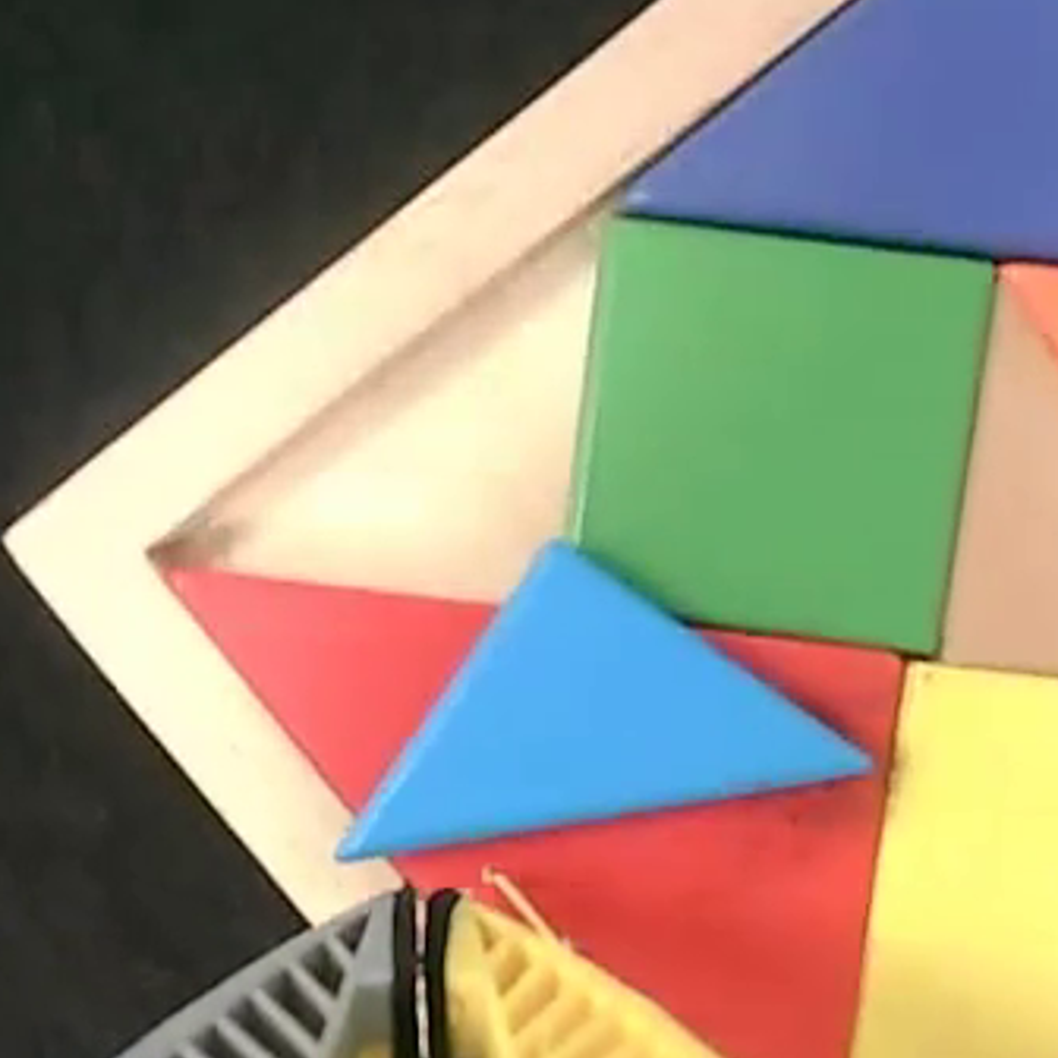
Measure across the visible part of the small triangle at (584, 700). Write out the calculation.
Actual size ~ 2.5 cm
Endpoints: (558, 542), (604, 818)
Size in pixels = sqrt((604 - 558)**2 + (818 - 542)**2) = 280 px
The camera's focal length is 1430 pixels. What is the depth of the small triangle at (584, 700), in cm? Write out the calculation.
Depth = focal length * actual size / size in pixels = 1430 * 2.5 / 280 = 12.8 cm
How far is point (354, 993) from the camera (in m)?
0.11
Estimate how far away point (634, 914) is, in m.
0.14
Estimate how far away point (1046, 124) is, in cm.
12.8
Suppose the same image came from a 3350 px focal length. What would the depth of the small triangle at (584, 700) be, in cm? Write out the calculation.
Depth = focal length * actual size / size in pixels = 3350 * 2.5 / 280 = 29.9 cm
